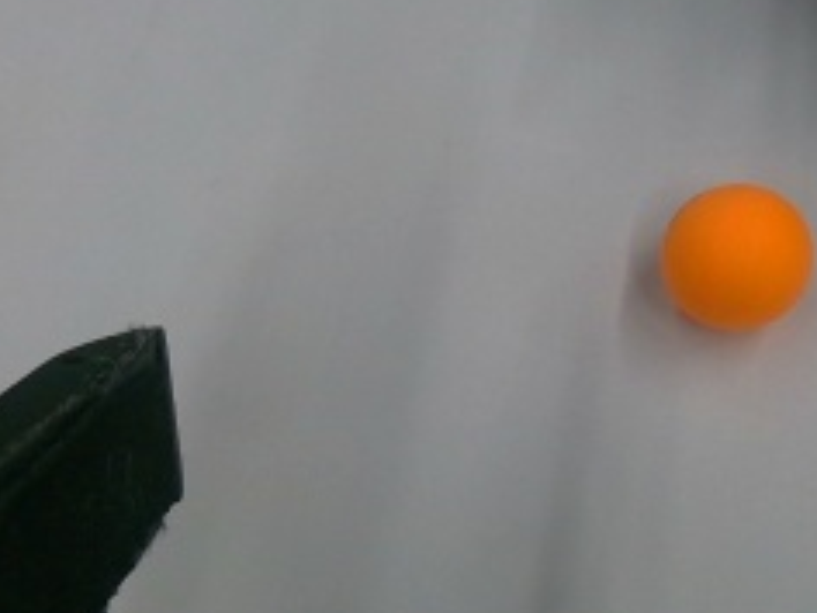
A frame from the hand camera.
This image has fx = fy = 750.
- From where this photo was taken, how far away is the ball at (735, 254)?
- 19.2cm
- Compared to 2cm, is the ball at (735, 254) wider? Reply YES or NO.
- YES
